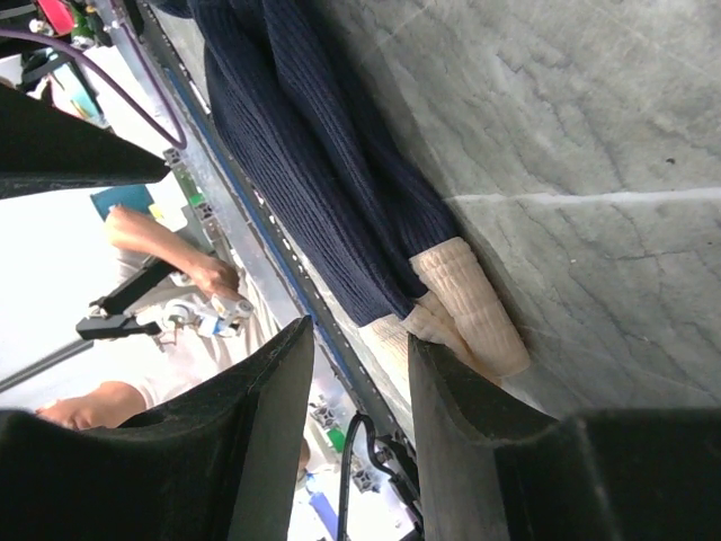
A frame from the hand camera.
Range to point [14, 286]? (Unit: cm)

251.7

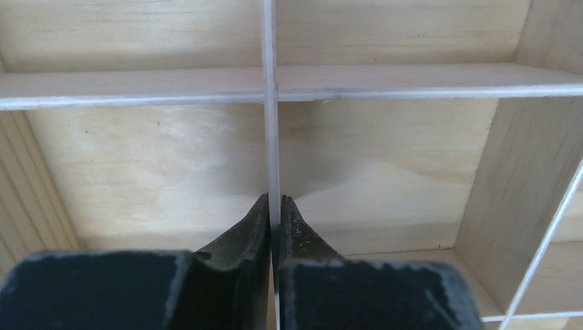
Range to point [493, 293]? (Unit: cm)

14.6

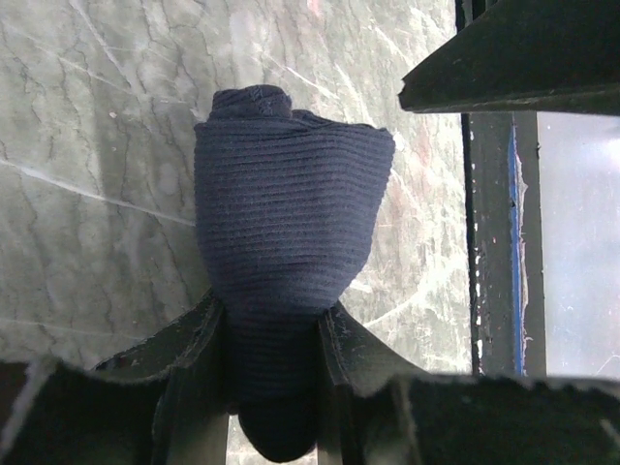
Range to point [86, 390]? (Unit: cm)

4.0

